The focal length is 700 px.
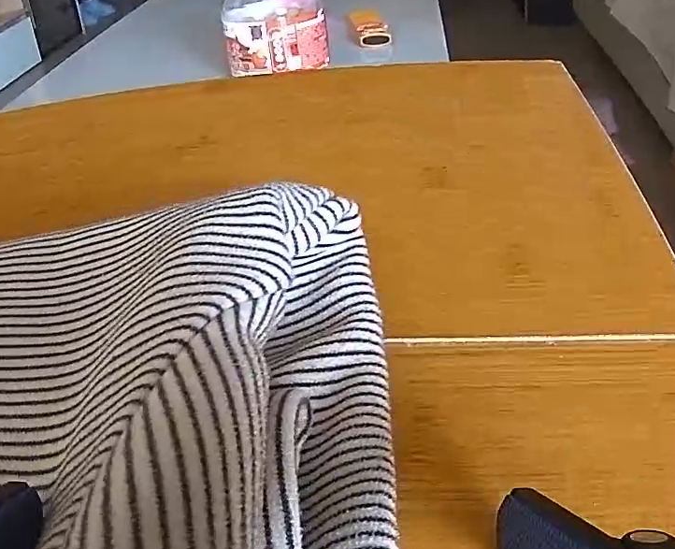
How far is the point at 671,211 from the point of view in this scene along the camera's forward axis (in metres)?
1.218

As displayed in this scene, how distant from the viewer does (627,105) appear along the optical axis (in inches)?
65.57

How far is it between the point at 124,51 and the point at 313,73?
712mm

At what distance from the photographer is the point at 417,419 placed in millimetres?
191

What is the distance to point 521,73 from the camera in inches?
16.12

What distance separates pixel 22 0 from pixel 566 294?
2.981m

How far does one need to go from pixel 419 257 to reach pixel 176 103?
0.236 metres

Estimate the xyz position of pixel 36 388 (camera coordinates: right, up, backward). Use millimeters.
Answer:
(-68, -25, -146)

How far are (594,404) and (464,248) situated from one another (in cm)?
8.9

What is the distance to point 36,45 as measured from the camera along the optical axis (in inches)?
105.26

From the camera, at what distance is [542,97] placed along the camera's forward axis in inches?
14.79

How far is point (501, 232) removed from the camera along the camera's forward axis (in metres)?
0.265

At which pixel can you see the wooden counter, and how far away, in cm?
[538,220], 27.0 cm

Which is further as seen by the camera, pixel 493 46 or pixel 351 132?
pixel 493 46

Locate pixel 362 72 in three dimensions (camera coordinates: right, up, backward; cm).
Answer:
(1.7, 12.8, -43.1)

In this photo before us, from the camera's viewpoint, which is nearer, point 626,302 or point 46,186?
point 626,302

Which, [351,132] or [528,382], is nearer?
[528,382]

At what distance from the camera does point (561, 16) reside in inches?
91.23
